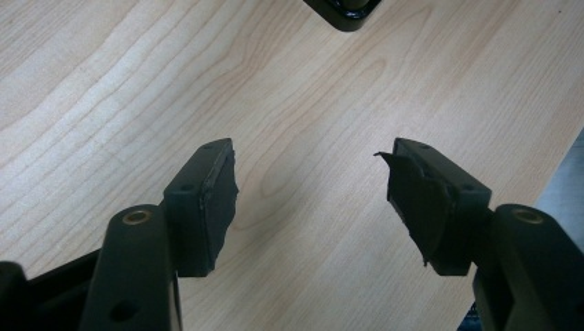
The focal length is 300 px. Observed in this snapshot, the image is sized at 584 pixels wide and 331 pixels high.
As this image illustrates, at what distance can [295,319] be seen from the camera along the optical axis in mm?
154

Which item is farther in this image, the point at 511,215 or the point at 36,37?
the point at 36,37

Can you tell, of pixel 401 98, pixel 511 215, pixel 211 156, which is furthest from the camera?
pixel 401 98

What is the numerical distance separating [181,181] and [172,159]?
0.259 feet

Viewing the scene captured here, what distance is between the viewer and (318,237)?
160mm

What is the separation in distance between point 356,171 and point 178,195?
0.112 meters

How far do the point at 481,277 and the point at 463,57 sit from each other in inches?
6.22

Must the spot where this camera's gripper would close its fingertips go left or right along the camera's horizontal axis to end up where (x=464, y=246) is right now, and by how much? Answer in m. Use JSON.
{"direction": "right", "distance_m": 0.040}

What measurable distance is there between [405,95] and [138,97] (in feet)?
0.483

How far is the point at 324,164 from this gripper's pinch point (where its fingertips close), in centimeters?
5.8

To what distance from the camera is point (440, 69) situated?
0.180 m

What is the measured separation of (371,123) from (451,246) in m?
0.103

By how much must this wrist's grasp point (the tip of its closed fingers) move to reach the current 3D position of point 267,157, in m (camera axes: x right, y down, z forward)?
(-0.018, 0.000, 0.052)

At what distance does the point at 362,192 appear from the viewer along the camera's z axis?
0.543 feet

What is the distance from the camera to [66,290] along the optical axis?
68 mm

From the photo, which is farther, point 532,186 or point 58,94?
point 532,186

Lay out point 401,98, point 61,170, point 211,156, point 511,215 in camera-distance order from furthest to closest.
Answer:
point 401,98, point 61,170, point 211,156, point 511,215

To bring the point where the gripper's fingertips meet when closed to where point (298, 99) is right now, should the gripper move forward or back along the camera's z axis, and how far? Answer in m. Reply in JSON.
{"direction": "forward", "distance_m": 0.057}

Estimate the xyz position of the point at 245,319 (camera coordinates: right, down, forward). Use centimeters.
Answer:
(-2.3, 7.8, 15.1)

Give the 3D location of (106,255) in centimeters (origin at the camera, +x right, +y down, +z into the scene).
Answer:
(-3.9, 1.9, 6.2)

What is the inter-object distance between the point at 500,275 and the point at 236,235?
11.6 cm

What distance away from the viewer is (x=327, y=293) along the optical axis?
0.158 meters

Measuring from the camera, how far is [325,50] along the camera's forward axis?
0.557 ft

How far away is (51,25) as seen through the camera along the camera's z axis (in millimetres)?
150

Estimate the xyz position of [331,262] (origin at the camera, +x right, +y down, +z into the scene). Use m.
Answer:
(0.021, 0.052, 0.159)

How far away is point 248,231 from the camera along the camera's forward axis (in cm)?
15.5

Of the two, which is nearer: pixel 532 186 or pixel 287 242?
pixel 287 242
